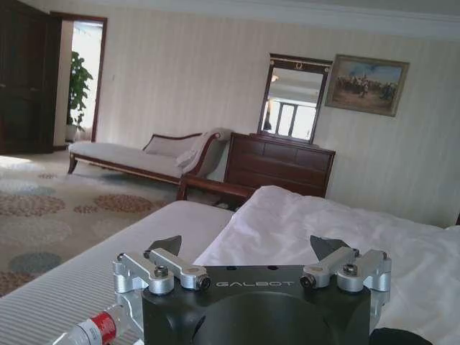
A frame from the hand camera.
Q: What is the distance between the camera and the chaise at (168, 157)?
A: 3583 mm
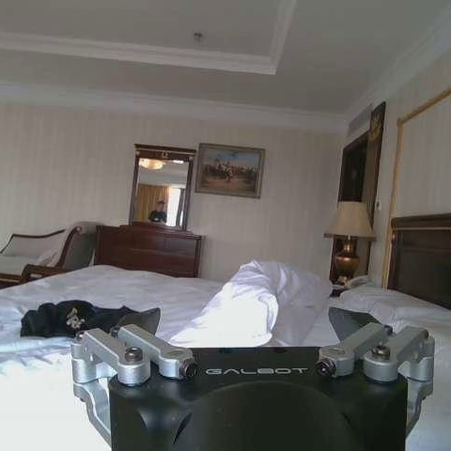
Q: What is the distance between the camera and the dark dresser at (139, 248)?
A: 3960 mm
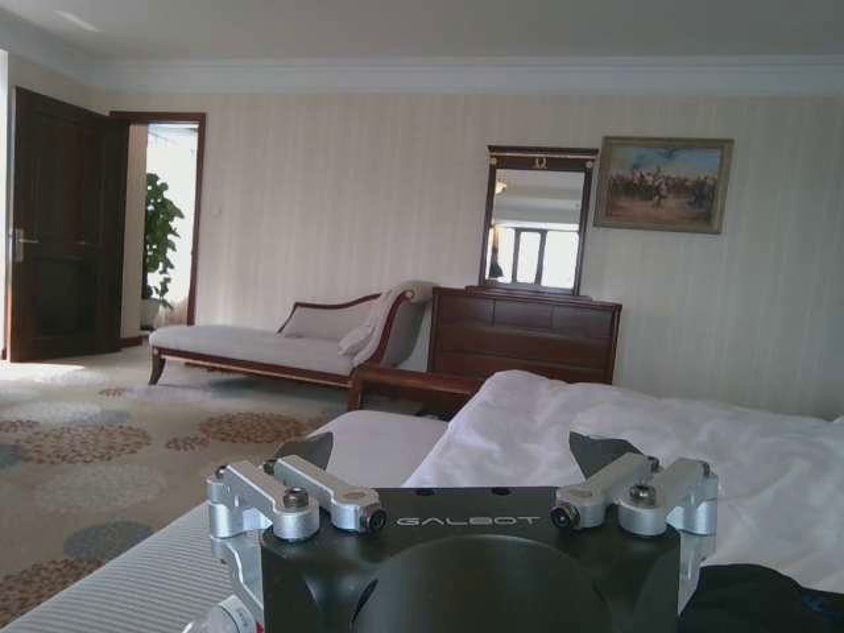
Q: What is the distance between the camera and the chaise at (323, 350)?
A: 3309 mm
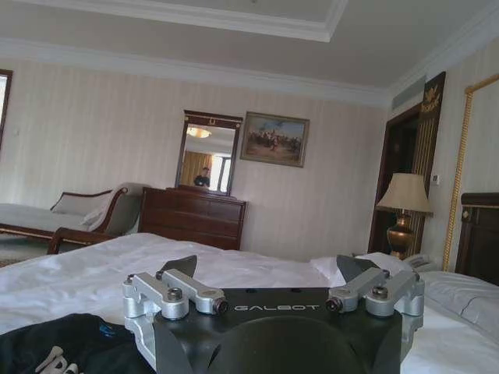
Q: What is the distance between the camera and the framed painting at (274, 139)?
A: 3755 mm
